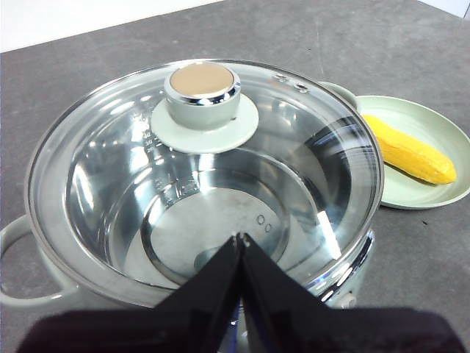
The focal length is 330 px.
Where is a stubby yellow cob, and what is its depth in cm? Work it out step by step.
Location: (404, 151)
Edge pixels: (398, 167), (414, 138)
Size in the image = sqrt((414 - 398)^2 + (167 - 138)^2) = 33 px
Actual size ≈ 3.9 cm
Depth = focal length * actual size / size in the image = 330 * 3.9 / 33 = 39.0 cm
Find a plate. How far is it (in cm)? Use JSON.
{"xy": [405, 193], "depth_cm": 38.7}
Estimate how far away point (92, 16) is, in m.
0.66
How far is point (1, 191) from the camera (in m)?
0.40
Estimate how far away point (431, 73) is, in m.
0.57
